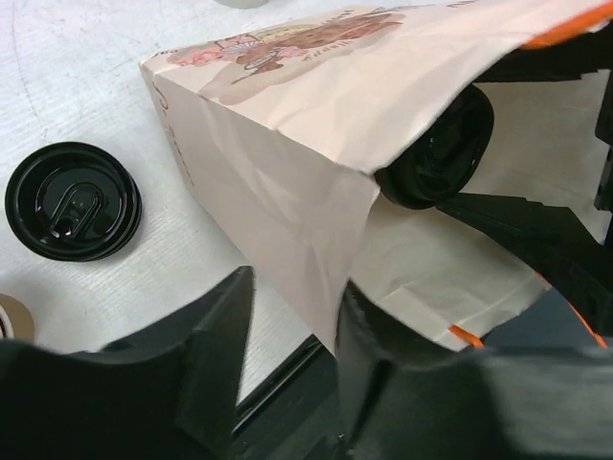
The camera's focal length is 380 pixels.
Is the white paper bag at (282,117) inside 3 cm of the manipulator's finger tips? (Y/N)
N
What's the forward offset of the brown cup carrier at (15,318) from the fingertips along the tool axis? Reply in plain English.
The forward distance from the fingertips along the gripper's pointing direction to the brown cup carrier at (15,318) is 3.2 cm.
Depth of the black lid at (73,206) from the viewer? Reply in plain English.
The picture puts the black lid at (73,206) at a depth of 29.2 cm.
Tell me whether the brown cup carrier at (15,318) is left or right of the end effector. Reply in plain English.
In this image, the brown cup carrier at (15,318) sits on the gripper's left.
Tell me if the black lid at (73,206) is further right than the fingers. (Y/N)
N
